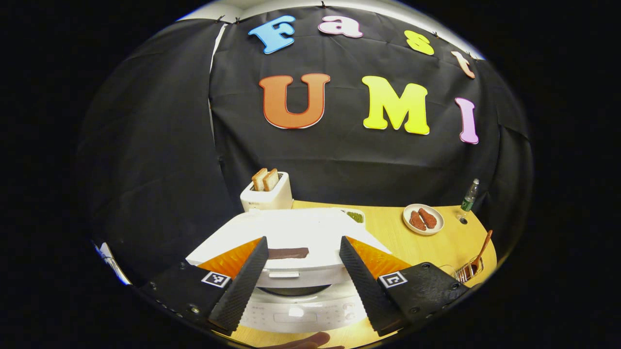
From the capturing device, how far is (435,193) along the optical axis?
0.634 metres

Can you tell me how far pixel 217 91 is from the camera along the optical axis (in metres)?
0.532

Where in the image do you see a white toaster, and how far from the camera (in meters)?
[267, 196], 0.422 meters

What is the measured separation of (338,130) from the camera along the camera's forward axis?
60.3 cm

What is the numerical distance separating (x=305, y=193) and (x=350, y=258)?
0.610m

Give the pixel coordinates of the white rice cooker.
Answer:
(301,310)

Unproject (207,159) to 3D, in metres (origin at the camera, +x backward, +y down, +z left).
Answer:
(-0.605, -0.094, 0.480)

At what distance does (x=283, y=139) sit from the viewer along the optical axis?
63.5cm

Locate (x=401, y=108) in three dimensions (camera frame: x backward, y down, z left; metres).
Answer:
(-0.525, -0.337, -0.399)

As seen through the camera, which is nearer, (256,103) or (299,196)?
(256,103)

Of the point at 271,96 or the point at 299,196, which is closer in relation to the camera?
the point at 271,96

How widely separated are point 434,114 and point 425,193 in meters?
0.459

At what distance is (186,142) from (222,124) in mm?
203

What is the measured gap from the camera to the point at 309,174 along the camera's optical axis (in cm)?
68.7

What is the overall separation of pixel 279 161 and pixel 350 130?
344 mm

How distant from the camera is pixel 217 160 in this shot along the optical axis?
0.654 metres

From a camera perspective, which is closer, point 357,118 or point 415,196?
point 357,118

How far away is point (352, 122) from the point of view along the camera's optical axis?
585mm

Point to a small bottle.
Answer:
(469, 194)

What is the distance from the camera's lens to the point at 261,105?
0.584m
